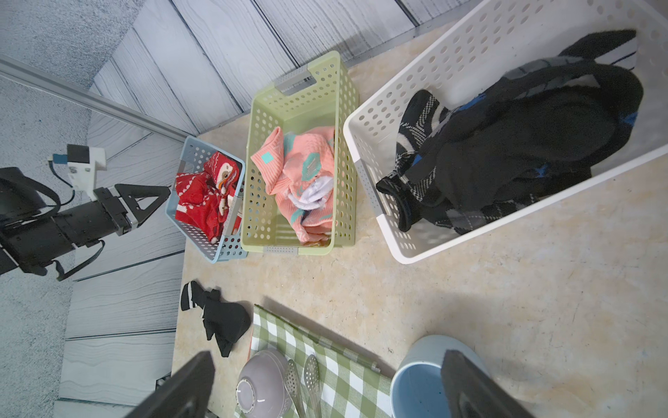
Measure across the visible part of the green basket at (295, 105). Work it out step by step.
Physical size ≈ 29.7 cm
Edges: (297, 253), (302, 66)
Apparent size = √((302 − 297)² + (253 − 66)²) = 187 px
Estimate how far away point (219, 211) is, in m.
0.52
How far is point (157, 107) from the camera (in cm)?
63.6
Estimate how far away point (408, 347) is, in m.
0.33
